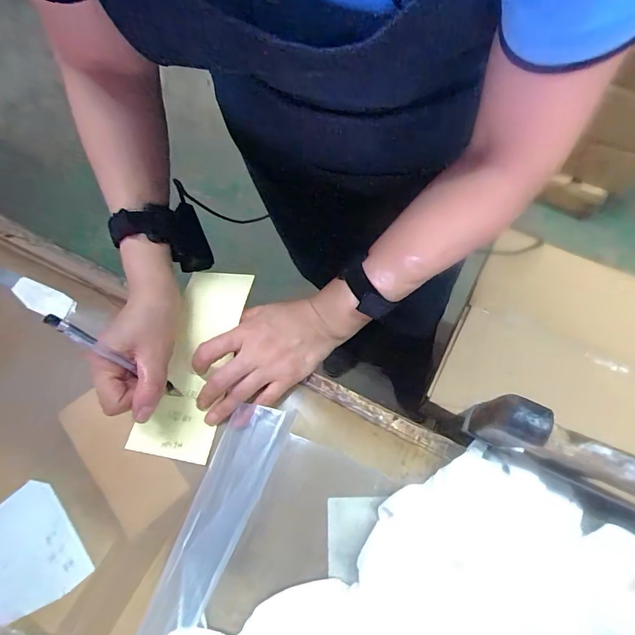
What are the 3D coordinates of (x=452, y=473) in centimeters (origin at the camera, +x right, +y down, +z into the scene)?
(11.7, 13.5, 33.0)

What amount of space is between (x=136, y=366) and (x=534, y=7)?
373 mm

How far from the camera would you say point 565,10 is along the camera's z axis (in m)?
0.19

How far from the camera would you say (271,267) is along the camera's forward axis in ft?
3.63

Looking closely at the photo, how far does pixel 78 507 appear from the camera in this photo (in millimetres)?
387

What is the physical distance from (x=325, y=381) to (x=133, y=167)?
0.27m

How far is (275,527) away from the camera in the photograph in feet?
1.14

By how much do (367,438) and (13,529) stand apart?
33.2 cm

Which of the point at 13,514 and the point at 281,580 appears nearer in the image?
the point at 281,580

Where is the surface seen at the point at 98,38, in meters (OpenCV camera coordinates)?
(-0.189, -0.243, 0.371)

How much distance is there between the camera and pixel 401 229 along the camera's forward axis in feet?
1.15

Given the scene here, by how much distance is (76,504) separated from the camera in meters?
0.39

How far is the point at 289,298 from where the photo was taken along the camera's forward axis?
1153 millimetres

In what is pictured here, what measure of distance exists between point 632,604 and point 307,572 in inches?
10.31

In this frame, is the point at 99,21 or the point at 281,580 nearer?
the point at 281,580

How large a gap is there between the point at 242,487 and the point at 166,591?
9.6 centimetres

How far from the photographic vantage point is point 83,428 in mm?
372

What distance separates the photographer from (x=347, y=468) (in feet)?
1.17

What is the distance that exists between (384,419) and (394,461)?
0.04m

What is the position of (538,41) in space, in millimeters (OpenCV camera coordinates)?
(119, -148, 204)
